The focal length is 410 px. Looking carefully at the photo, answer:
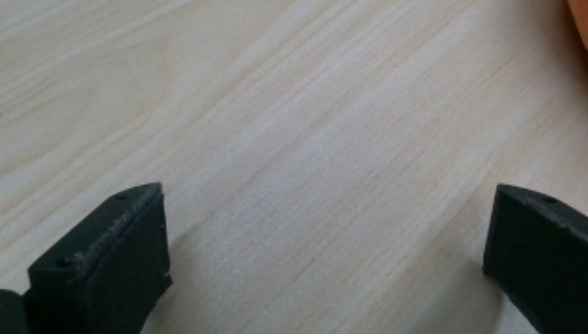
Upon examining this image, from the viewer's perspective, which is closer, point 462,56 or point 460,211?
point 460,211

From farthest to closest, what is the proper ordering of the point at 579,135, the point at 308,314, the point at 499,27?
1. the point at 499,27
2. the point at 579,135
3. the point at 308,314

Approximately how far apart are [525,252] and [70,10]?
167mm

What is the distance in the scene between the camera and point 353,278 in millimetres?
104

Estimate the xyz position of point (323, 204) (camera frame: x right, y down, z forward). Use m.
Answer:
(0.008, 0.011, 0.114)

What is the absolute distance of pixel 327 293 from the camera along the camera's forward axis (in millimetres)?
102

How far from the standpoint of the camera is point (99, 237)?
68 mm

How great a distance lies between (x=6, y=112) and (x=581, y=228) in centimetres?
15.6

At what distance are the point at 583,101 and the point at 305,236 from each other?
102 mm

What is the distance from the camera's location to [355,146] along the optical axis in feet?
0.404

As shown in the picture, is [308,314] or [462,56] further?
[462,56]

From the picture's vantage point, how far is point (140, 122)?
0.417 ft

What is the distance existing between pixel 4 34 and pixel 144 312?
12.6 centimetres

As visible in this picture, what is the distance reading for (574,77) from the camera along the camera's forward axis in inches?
5.38

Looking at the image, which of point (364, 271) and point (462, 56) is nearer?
point (364, 271)

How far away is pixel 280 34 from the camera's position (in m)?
0.146

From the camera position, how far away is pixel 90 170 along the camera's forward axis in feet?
0.390

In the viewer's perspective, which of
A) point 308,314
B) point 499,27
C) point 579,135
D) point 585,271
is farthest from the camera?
point 499,27

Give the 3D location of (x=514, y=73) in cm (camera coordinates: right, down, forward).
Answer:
(7.4, -3.1, 13.8)

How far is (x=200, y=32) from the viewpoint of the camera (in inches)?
5.77

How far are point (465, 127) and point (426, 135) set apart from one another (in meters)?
0.013

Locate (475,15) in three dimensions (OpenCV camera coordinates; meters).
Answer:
(0.067, -0.056, 0.151)

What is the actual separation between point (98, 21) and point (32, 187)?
0.223 ft
